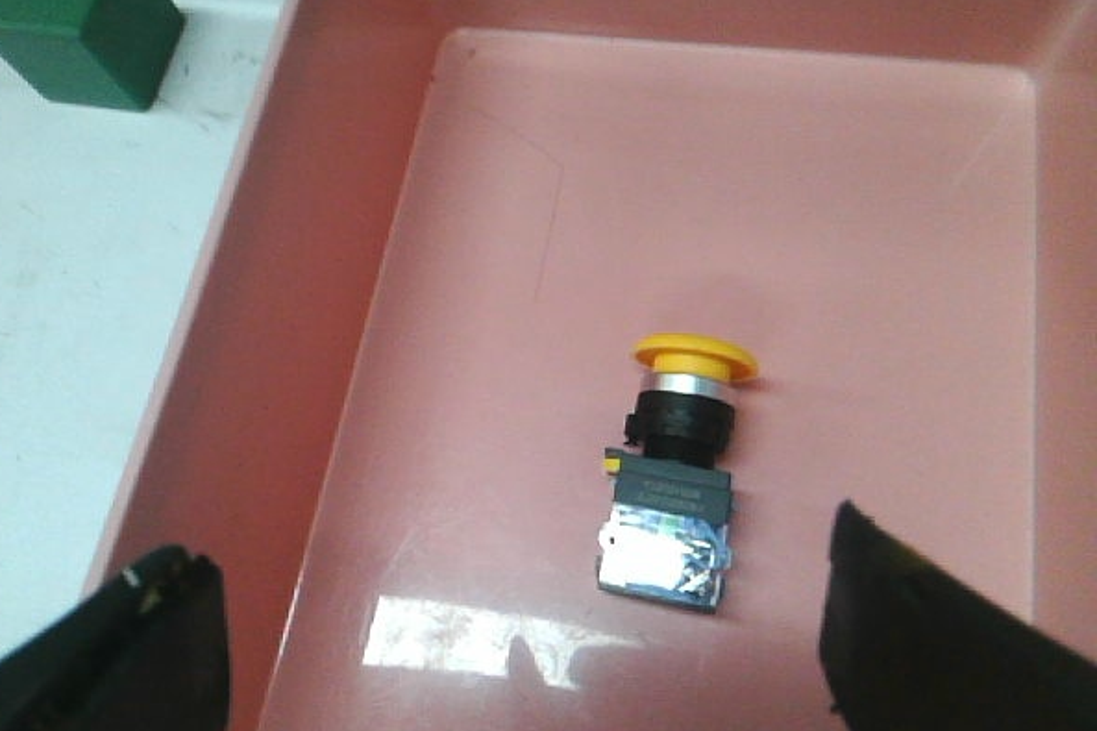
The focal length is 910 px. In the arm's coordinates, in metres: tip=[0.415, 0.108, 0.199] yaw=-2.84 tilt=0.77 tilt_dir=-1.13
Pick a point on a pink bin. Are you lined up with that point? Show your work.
Pink bin: pixel (528, 154)
Going straight down, the gripper lands at: (599, 687)
Offset right in the picture: about -0.014 m
Offset up in the picture: about 0.184 m
Picture right, in the arm's axes = (cos(yaw), sin(yaw)) = (cos(-2.84), sin(-2.84)) = (-0.955, -0.297)
Picture up, in the arm's axes = (-sin(yaw), cos(yaw)) = (0.297, -0.955)
Move = offset right * picture right + offset up * picture up = -0.014 * (-0.955, -0.297) + 0.184 * (0.297, -0.955) = (0.068, -0.172) m
New position = tip + move = (0.415, 0.108) + (0.068, -0.172) = (0.483, -0.064) m
Distance to move = sqrt(0.068^2 + (-0.172)^2) = 0.185 m
Lined up (within 0.02 m)? 0.185 >= 0.02, so no
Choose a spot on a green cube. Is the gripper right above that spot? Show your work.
Green cube: pixel (74, 8)
Going straight down, the gripper lands at: (599, 687)
Offset right in the picture: about -0.168 m
Offset up in the picture: about 0.229 m
Picture right, in the arm's axes = (cos(yaw), sin(yaw)) = (cos(-2.84), sin(-2.84)) = (-0.955, -0.297)
Picture up, in the arm's axes = (-sin(yaw), cos(yaw)) = (0.297, -0.955)
Move = offset right * picture right + offset up * picture up = -0.168 * (-0.955, -0.297) + 0.229 * (0.297, -0.955) = (0.228, -0.169) m
New position = tip + move = (0.415, 0.108) + (0.228, -0.169) = (0.643, -0.061) m
Distance to move = sqrt(0.228^2 + (-0.169)^2) = 0.284 m
Lined up (within 0.02 m)? 0.284 >= 0.02, so no
